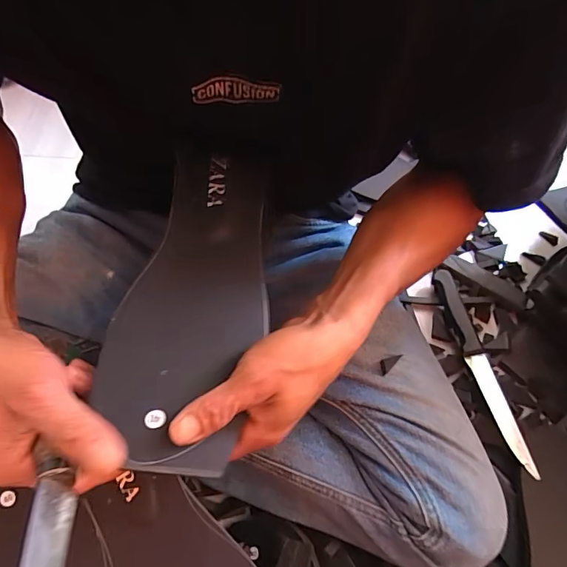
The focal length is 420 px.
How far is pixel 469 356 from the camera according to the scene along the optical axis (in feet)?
1.677

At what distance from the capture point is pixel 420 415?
0.364 metres

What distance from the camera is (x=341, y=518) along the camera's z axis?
37.0cm

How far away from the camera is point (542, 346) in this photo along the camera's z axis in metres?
0.538

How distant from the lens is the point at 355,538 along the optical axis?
0.375 metres

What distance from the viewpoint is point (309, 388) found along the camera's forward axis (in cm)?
25.7

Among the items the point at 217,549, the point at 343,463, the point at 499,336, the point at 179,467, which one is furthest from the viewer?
the point at 499,336

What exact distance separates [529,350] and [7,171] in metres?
0.598

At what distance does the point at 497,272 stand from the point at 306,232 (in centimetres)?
31.8

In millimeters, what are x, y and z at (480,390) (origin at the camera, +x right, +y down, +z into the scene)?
(230, 125, 491)

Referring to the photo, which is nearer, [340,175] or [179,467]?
[179,467]

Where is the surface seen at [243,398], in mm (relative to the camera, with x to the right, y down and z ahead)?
(-24, 68, 249)

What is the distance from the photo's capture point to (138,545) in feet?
1.038

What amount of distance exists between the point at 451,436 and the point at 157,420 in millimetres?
245

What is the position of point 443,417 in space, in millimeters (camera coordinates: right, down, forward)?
(139, 116, 366)

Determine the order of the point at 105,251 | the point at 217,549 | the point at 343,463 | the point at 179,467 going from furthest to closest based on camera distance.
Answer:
the point at 105,251 → the point at 343,463 → the point at 217,549 → the point at 179,467

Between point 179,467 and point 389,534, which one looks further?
point 389,534

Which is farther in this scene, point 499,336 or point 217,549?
point 499,336

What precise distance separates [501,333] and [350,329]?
0.366 meters

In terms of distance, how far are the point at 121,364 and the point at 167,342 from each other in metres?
0.031

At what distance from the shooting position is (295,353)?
25.8 cm

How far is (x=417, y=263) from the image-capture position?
1.083 feet

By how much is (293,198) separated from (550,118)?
197 millimetres
